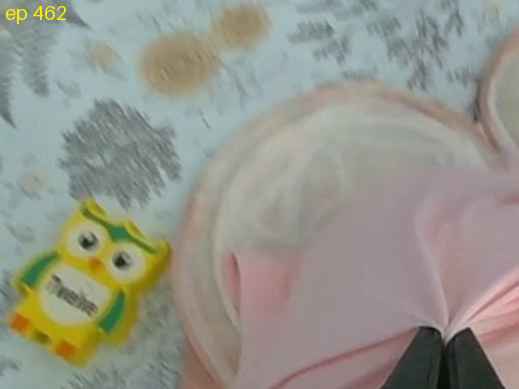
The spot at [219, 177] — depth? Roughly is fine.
Approx. 16 inches.

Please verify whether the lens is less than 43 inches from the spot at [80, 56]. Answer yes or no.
Yes.

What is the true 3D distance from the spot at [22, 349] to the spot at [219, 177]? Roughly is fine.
Approx. 5 inches.

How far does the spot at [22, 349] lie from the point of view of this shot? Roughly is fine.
Approx. 16 inches.

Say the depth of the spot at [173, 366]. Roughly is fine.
Approx. 15 inches.

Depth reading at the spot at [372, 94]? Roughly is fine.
Approx. 17 inches.

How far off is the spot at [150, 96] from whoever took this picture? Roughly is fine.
Approx. 17 inches.

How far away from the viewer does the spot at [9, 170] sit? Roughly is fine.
Approx. 17 inches.

